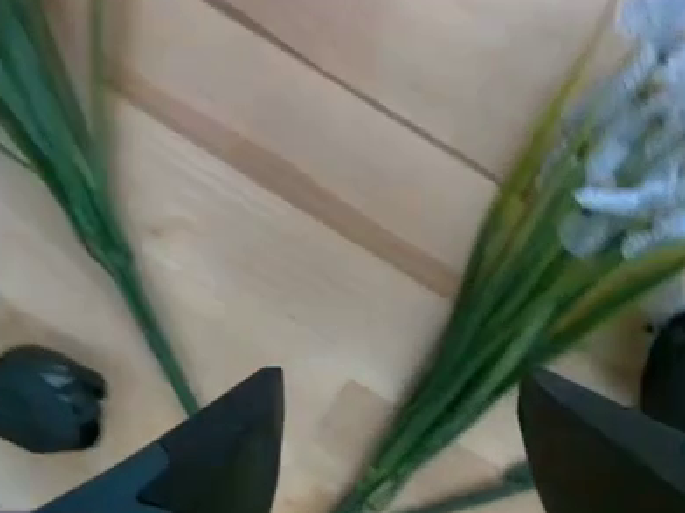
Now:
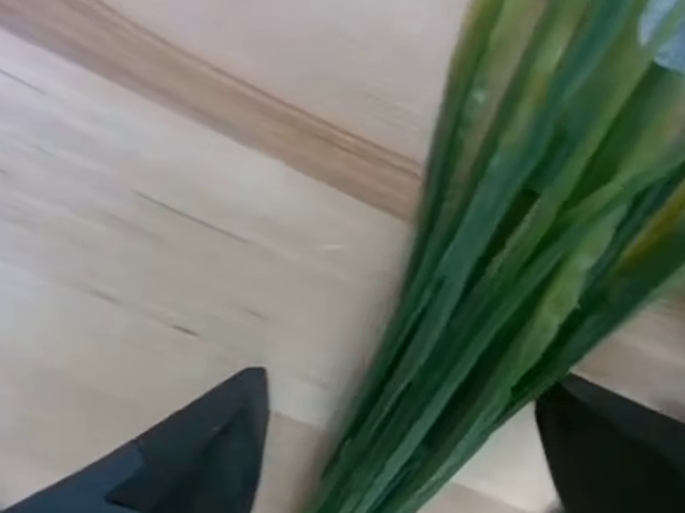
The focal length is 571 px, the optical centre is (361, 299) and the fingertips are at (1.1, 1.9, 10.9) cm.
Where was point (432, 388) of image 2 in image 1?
[452, 381]
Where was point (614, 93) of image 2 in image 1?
[544, 259]
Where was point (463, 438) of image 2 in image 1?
[462, 411]
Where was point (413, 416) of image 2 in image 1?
[441, 395]
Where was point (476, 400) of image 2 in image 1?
[476, 388]
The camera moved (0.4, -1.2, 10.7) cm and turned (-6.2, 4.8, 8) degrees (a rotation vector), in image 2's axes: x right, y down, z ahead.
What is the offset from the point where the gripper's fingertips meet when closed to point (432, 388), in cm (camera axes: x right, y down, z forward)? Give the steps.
Match in image 1: (452, 381)
Lens distortion: small
Without the rotation = (452, 381) rotated by (6.2, -4.8, -8) degrees = (409, 308)
Parallax in y = 308 − 388 = -80 px
Pixels from centre = 308 − 299 = 9 px
Depth = (focal length × move down − pixels from centre × move ahead) ÷ parallax = (571 × (-1.2) − 9 × 10.7) ÷ (-80) = (-685.2 − 96.3) ÷ (-80) = -781.5 ÷ (-80) = 9.8 cm
Right of the camera = (x − centre x) × depth ÷ focal length = (432 − 361) × 9.8 ÷ 571 = 1.2 cm
Down from the camera = (y − centre y) × depth ÷ focal length = (388 − 299) × 9.8 ÷ 571 = 1.5 cm
From the fingertips = (right, down, depth) − fingertips = (1.2, 1.5, 9.8) − (1.1, 1.9, 10.9) = (0.1, -0.4, -1.1) cm
Would the fingertips close on that exact spot? yes
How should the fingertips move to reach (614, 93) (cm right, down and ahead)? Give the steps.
Match in image 1: (544, 259)
Lens distortion: small
Without the rotation = (544, 259) rotated by (6.2, -4.8, -8) degrees = (484, 176)
Parallax in x = 484 − 614 = -130 px
Pixels from centre = 484 − 361 = 123 px
Depth = (focal length × move right − pixels from centre × move ahead) ÷ parallax = (571 × 0.4 − 123 × 10.7) ÷ (-130) = (228.4 − 1316.1) ÷ (-130) = -1087.7 ÷ (-130) = 8.4 cm
Right of the camera = (x − centre x) × depth ÷ focal length = (614 − 361) × 8.4 ÷ 571 = 3.7 cm
Down from the camera = (y − centre y) × depth ÷ focal length = (93 − 299) × 8.4 ÷ 571 = -3.0 cm
From the fingertips = (right, down, depth) − fingertips = (3.7, -3.0, 8.4) − (1.1, 1.9, 10.9) = (2.6, -4.9, -2.5) cm
Would the fingertips close on that exact spot? no
